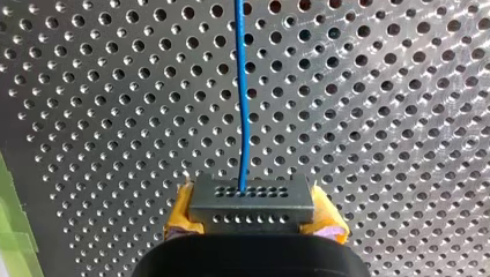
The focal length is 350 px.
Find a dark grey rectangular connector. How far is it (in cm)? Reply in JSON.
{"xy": [269, 209], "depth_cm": 11.3}
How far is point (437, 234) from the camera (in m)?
0.32
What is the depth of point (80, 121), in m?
0.29
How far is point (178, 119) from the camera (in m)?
0.29
